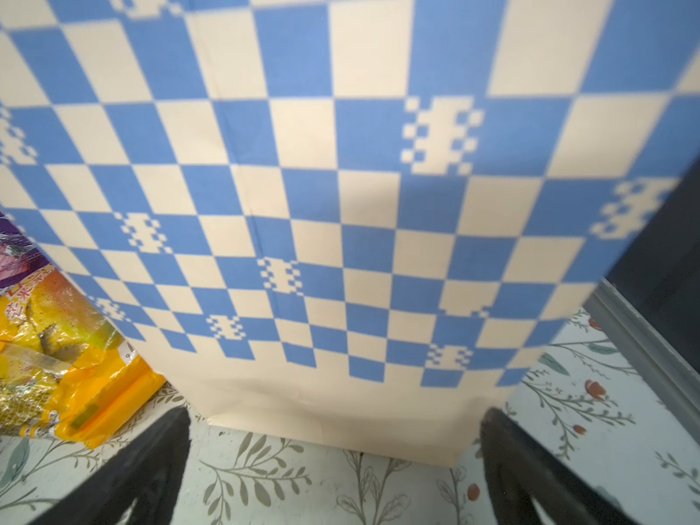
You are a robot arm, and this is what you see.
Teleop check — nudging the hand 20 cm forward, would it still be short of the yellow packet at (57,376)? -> no
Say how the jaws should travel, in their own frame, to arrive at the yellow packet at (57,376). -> 182 mm left; 67 mm down; 80 mm forward
